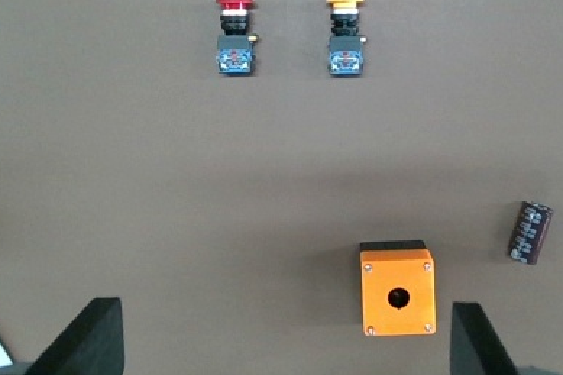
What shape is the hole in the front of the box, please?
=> The hole is round, with a small notch at its edge.
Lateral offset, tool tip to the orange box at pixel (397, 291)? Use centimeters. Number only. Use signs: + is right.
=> 8.3
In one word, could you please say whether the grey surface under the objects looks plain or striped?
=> Plain
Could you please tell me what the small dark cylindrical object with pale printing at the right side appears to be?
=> An electrolytic capacitor
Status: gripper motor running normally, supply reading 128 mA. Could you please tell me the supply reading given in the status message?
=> The supply reading is 128 mA.
